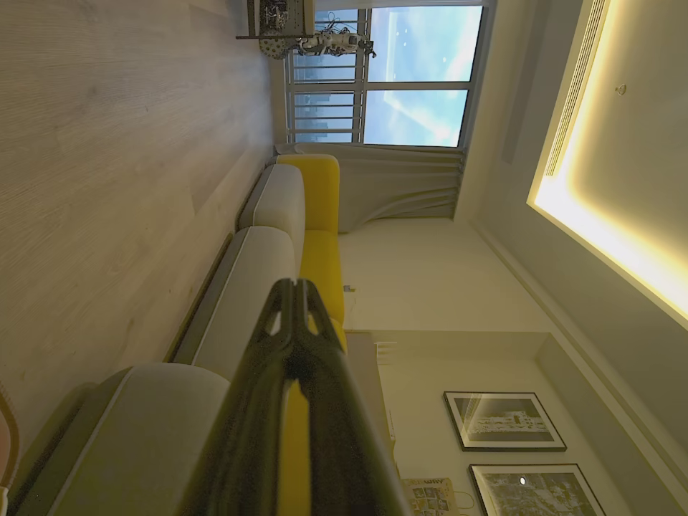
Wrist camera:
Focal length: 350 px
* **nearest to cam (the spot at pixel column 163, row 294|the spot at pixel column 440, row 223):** spot at pixel column 163, row 294
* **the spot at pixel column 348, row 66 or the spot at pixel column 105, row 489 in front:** spot at pixel column 105, row 489
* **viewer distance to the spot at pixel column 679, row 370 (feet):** 7
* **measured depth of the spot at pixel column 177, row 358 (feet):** 3
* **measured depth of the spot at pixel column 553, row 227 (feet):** 10
